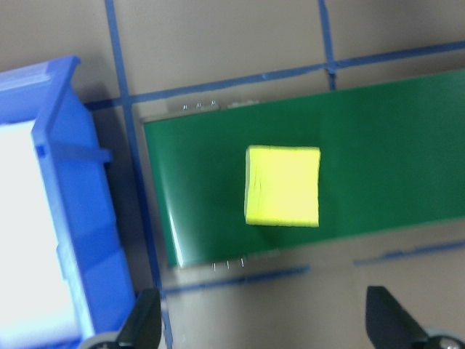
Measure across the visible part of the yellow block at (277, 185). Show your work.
Actual span ≈ 6.6 cm
Opposite edges: (245, 185), (317, 187)
Span in pixels = √((317 - 245)² + (187 - 185)²) = 72 px
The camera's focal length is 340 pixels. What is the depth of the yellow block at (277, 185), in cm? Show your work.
Distance from the camera = focal length × actual span / span in pixels = 340 × 6.6 / 72 = 31.2 cm
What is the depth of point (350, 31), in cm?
38.8
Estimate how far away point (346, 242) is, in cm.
39.7
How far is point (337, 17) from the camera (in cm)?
38.8
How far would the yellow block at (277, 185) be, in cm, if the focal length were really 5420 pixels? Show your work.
Distance from the camera = focal length × actual span / span in pixels = 5420 × 6.6 / 72 = 496.8 cm
